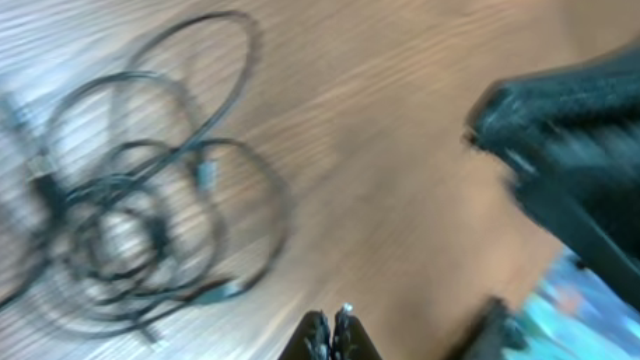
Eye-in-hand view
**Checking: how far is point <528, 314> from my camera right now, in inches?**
approx. 49.1 in

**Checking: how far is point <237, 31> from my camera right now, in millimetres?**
approx. 415 mm

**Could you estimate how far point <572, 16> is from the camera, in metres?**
approx. 0.744 m

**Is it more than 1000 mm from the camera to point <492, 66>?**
no

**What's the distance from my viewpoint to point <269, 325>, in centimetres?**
approx. 43.4 cm

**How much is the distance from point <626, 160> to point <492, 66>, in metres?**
approx. 0.583 m

